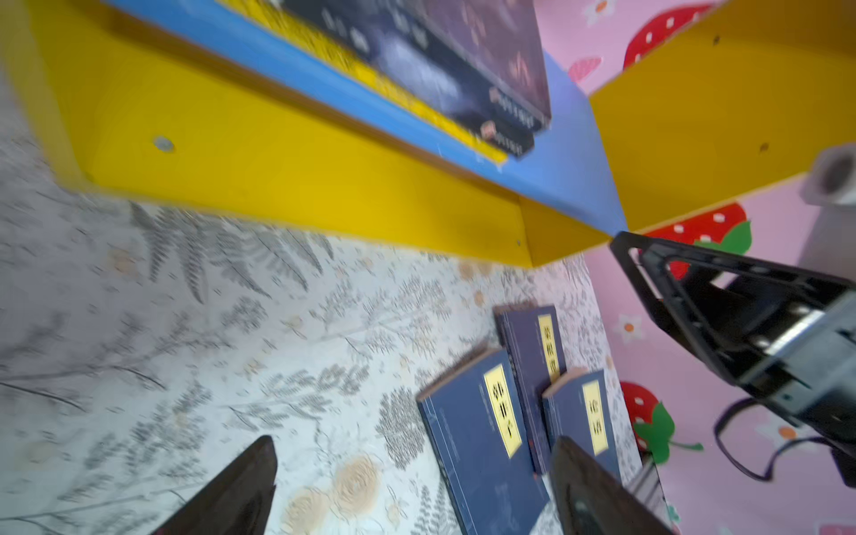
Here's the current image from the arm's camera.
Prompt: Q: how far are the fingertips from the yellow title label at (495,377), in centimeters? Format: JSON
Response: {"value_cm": 26.9}

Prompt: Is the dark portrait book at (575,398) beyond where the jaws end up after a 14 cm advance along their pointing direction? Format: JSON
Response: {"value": true}

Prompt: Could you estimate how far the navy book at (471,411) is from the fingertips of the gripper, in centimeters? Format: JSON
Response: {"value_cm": 24.1}

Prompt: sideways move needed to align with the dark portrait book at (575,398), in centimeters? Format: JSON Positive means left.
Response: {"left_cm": -21.8}

